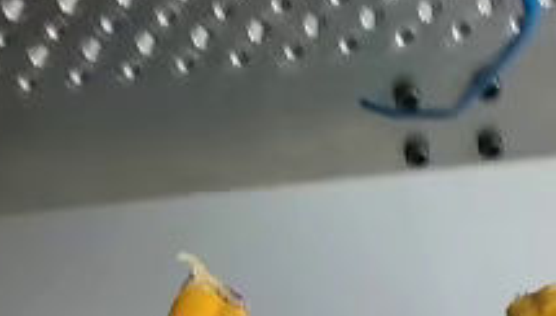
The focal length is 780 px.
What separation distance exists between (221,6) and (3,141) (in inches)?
4.40

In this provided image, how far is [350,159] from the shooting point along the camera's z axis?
313 mm

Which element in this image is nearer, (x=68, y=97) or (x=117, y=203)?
(x=68, y=97)

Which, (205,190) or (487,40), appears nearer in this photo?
(487,40)

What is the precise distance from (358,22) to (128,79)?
0.291ft

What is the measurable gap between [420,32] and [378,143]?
5.4cm

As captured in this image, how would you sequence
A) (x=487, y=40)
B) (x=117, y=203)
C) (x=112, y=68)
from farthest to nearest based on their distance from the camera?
(x=117, y=203) → (x=112, y=68) → (x=487, y=40)

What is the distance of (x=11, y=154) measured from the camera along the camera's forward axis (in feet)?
1.08

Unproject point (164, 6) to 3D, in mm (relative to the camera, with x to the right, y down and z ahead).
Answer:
(-38, -51, 274)

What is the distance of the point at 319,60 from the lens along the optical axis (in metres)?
0.28

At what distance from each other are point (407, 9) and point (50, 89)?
136mm

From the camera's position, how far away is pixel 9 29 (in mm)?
287

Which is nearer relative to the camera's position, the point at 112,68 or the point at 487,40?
the point at 487,40

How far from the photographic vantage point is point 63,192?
0.34 metres

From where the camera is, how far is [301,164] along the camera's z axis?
0.32m

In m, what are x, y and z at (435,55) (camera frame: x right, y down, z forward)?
(0.056, -0.037, 0.275)

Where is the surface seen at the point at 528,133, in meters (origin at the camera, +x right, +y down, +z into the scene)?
(0.097, -0.010, 0.294)

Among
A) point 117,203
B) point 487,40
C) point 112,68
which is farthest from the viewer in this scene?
point 117,203

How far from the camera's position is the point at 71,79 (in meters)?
0.30

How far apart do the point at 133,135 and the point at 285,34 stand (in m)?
0.08

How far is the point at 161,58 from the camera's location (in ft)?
0.95

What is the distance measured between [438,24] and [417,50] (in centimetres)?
1.3

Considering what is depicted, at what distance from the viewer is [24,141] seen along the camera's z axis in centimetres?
32.3
